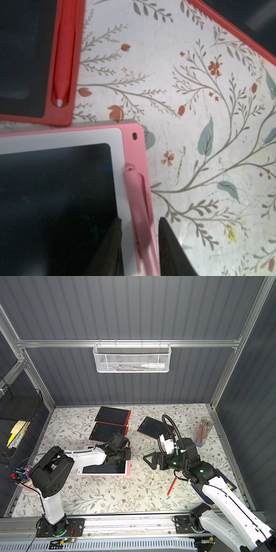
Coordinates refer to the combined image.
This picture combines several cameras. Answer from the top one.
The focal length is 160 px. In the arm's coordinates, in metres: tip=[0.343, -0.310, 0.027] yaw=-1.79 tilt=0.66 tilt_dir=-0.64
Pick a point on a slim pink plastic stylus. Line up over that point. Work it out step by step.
Slim pink plastic stylus: pixel (137, 191)
Going straight down, the gripper lands at: (136, 222)
Gap right in the picture ≈ 0.001 m
Gap up in the picture ≈ 0.019 m
Picture right, in the arm's axes = (cos(yaw), sin(yaw)) = (cos(-1.79), sin(-1.79)) = (-0.217, -0.976)
Picture up, in the arm's axes = (-sin(yaw), cos(yaw)) = (0.976, -0.217)
Move = gap right · picture right + gap up · picture up = 0.001 · (-0.217, -0.976) + 0.019 · (0.976, -0.217) = (0.018, -0.005) m
Goal = tip + move = (0.343, -0.310) + (0.018, -0.005) = (0.361, -0.315) m
Distance to move = √(0.018² + (-0.005)²) = 0.019 m
Lined up to begin with (within 0.02 m)? 0.019 < 0.02, so yes
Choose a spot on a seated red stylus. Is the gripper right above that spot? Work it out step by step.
Seated red stylus: pixel (63, 52)
Going straight down, the gripper lands at: (136, 222)
Gap right in the picture ≈ -0.048 m
Gap up in the picture ≈ 0.101 m
Picture right, in the arm's axes = (cos(yaw), sin(yaw)) = (cos(-1.79), sin(-1.79)) = (-0.217, -0.976)
Picture up, in the arm's axes = (-sin(yaw), cos(yaw)) = (0.976, -0.217)
Move = gap right · picture right + gap up · picture up = -0.048 · (-0.217, -0.976) + 0.101 · (0.976, -0.217) = (0.109, 0.025) m
Goal = tip + move = (0.343, -0.310) + (0.109, 0.025) = (0.452, -0.285) m
Distance to move = √(0.109² + 0.025²) = 0.112 m
Lined up (within 0.02 m)? 0.112 ≥ 0.02, so no
